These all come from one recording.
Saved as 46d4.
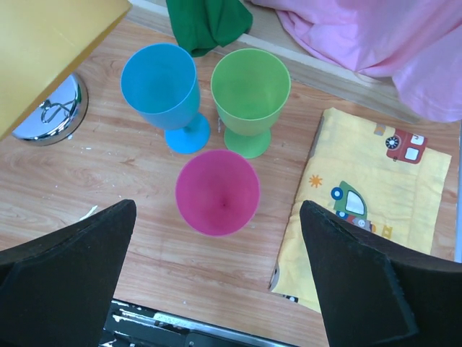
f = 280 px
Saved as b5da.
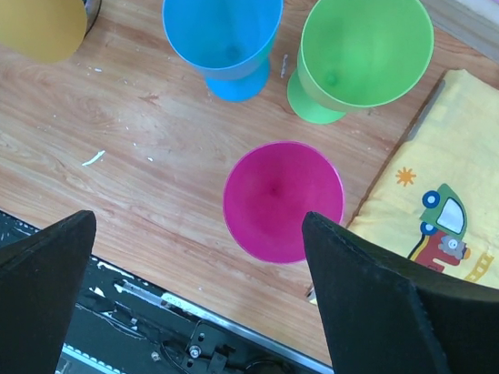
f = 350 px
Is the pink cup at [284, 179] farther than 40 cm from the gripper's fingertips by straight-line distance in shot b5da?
no
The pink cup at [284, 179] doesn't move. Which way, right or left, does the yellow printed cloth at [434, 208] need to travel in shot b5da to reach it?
left
